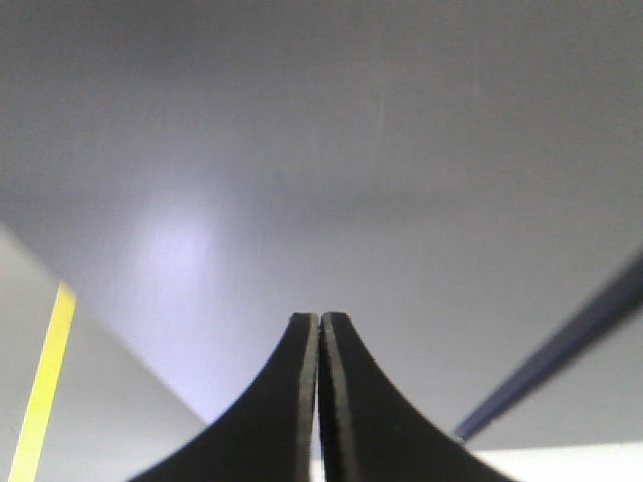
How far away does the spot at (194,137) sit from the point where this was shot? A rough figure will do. around 8 inches
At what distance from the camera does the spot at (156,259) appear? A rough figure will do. around 10 inches
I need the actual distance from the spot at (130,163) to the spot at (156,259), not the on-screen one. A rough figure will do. around 3 inches
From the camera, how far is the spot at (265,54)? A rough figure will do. around 6 inches
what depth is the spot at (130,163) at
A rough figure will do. around 8 inches
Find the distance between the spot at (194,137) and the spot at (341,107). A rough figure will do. around 2 inches
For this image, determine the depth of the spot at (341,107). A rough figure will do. around 7 inches
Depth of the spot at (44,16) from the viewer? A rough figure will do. around 6 inches
